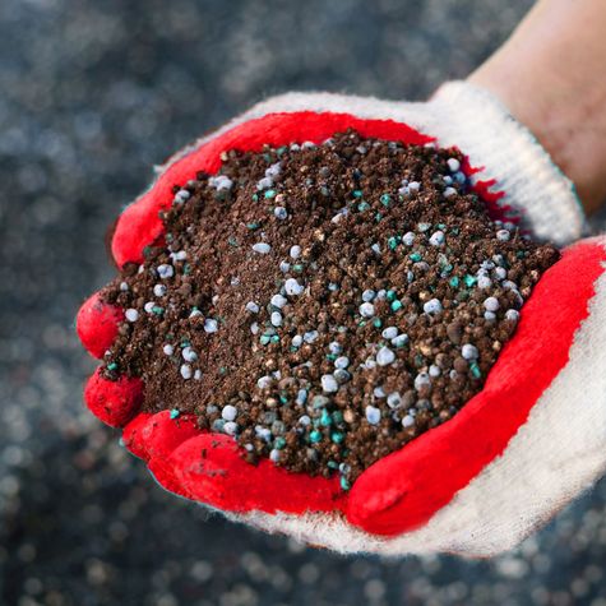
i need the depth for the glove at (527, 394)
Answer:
0.385 m
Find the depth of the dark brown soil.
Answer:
0.409 m
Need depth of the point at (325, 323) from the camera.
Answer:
0.403 m
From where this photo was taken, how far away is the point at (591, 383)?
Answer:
0.392 m
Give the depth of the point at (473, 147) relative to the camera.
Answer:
0.464 m
